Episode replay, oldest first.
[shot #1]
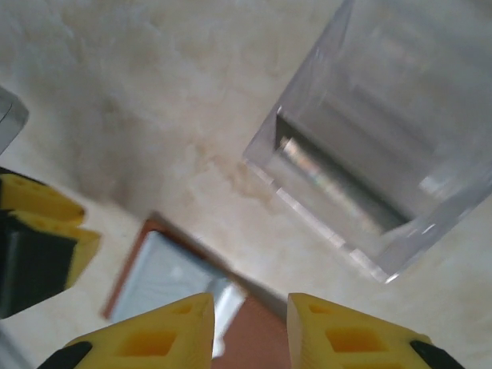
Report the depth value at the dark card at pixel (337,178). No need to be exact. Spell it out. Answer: twenty-one centimetres
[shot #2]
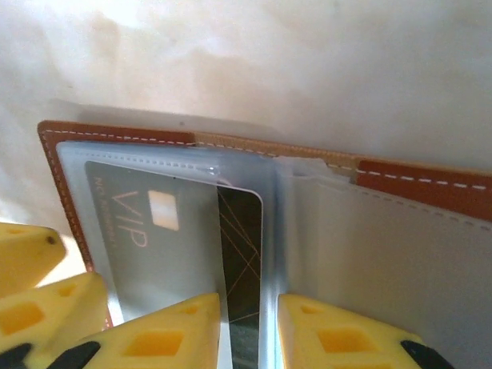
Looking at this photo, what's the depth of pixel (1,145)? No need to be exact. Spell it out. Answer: thirteen centimetres
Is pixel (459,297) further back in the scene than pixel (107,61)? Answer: no
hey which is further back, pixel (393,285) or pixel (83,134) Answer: pixel (83,134)
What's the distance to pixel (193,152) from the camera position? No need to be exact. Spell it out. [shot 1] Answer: twenty-four centimetres
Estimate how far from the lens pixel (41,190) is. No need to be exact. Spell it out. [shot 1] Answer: twenty-three centimetres
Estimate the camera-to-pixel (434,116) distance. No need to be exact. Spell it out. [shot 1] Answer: nineteen centimetres
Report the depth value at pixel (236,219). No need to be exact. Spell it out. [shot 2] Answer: eight centimetres
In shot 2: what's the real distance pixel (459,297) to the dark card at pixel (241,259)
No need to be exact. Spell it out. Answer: five centimetres
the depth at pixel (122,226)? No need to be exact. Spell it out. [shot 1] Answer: twenty-seven centimetres
